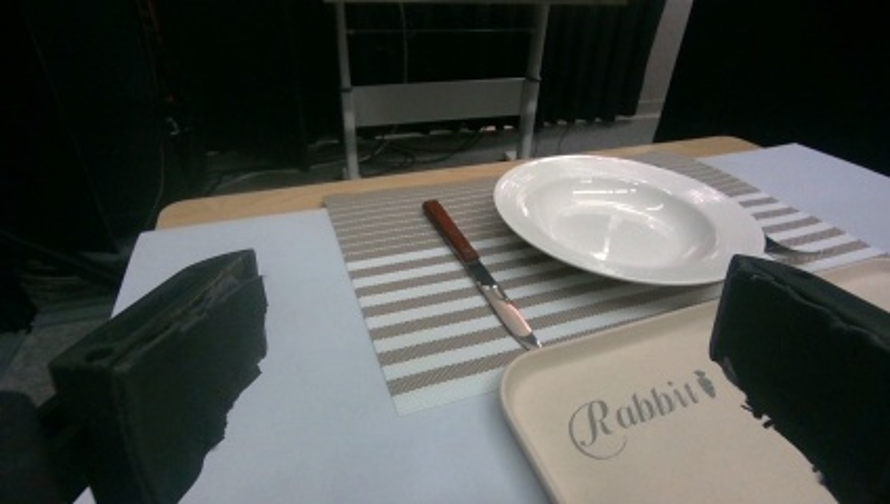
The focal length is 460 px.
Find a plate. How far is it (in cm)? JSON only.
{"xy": [622, 217], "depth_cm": 42.2}
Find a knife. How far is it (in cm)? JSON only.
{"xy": [502, 305], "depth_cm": 31.9}
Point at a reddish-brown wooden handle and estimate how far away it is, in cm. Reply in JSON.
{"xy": [433, 211], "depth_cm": 41.4}
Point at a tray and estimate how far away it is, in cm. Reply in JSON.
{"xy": [634, 427], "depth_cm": 24.1}
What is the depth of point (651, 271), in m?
0.315
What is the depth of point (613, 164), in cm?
46.0
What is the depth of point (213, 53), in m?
1.601
